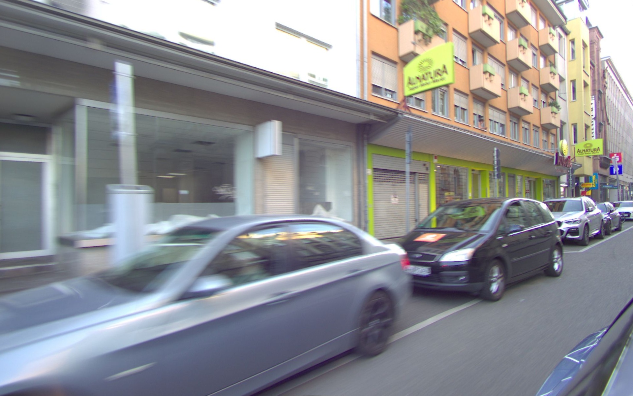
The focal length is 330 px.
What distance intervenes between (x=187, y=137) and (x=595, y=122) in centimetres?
4038

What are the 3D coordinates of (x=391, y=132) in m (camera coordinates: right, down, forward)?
(2.58, -1.95, 10.71)

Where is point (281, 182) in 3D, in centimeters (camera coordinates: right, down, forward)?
(-83, -32, 890)

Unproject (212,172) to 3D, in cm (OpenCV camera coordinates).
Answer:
(-566, -119, 1856)

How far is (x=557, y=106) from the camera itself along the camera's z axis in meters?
23.2

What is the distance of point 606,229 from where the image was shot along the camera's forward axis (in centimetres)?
1286

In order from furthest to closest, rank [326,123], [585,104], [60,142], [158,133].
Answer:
1. [585,104]
2. [326,123]
3. [158,133]
4. [60,142]

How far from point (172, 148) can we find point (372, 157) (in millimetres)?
6883

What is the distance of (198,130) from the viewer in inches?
331

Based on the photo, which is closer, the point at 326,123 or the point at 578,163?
the point at 326,123

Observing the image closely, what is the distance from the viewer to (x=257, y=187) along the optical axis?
8.40 meters

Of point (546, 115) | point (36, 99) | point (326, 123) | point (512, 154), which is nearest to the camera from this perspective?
point (36, 99)

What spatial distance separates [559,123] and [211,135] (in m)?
26.1

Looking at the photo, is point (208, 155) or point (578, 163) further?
point (578, 163)

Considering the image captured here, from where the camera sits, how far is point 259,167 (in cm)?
845

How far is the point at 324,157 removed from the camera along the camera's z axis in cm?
1132

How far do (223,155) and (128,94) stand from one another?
893cm

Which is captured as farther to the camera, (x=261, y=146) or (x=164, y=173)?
(x=164, y=173)

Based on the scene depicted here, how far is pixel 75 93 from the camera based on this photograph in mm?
5973

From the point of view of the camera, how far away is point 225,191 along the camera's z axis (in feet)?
25.7

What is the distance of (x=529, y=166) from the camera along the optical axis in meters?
20.7

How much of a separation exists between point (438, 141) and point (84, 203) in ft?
37.2

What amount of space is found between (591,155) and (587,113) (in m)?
3.55
